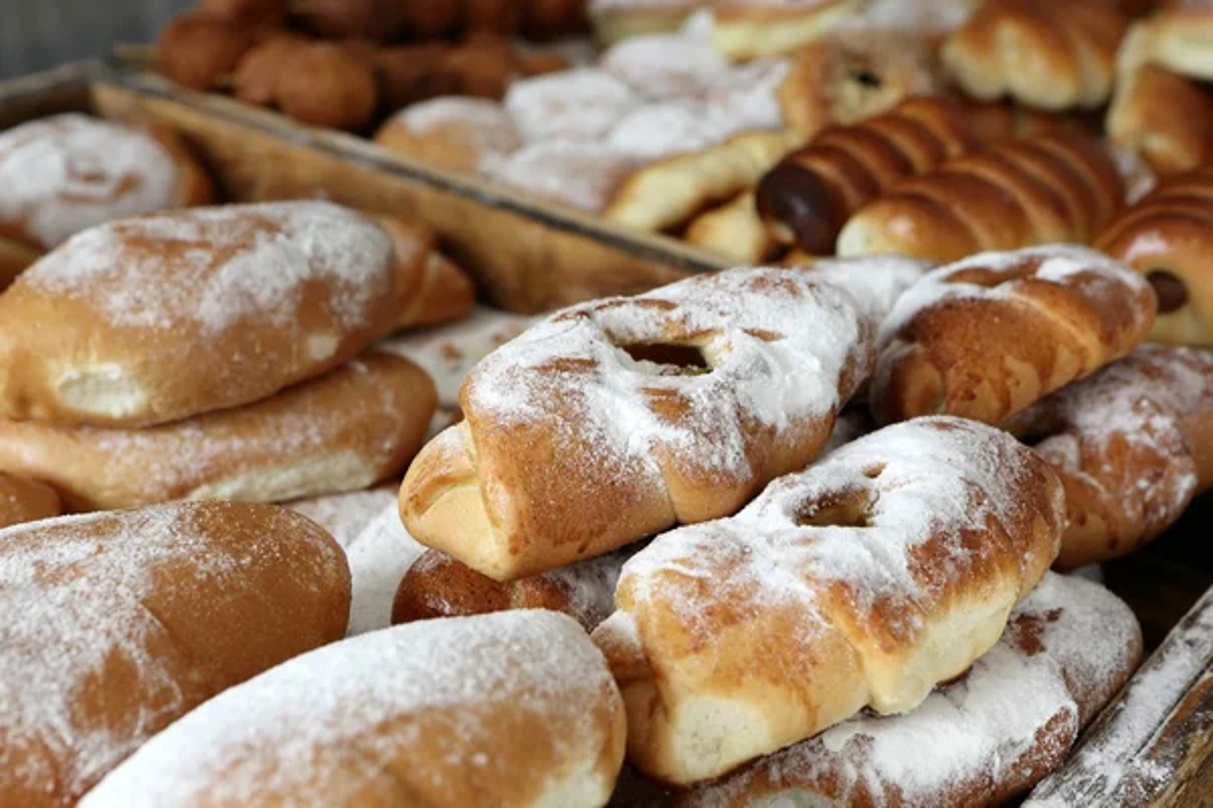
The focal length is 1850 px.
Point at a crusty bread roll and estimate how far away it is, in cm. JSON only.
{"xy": [635, 419], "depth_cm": 49.2}
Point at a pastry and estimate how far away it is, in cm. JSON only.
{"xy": [829, 596], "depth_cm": 45.4}
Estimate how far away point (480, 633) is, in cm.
43.9
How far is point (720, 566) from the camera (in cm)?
46.1
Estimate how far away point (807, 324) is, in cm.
53.9
